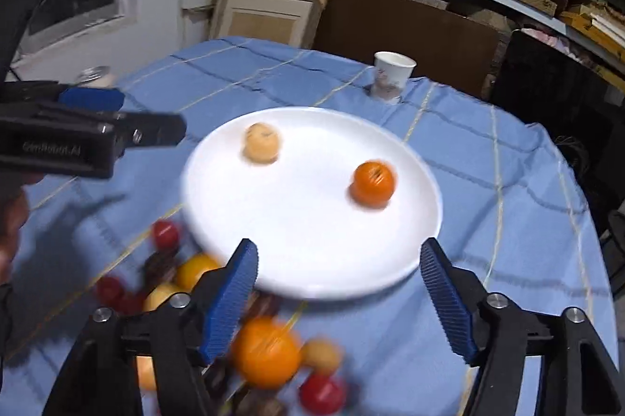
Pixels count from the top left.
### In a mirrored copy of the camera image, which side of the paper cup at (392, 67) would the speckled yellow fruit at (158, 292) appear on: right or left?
right

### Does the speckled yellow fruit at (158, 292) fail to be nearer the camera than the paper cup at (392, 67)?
no

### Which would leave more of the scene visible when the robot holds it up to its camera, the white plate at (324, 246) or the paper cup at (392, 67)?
the paper cup

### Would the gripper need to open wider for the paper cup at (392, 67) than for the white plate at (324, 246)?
no

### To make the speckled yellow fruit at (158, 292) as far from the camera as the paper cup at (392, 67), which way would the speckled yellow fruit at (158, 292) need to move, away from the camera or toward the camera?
away from the camera

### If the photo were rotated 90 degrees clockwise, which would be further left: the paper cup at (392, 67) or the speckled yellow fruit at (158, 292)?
the speckled yellow fruit

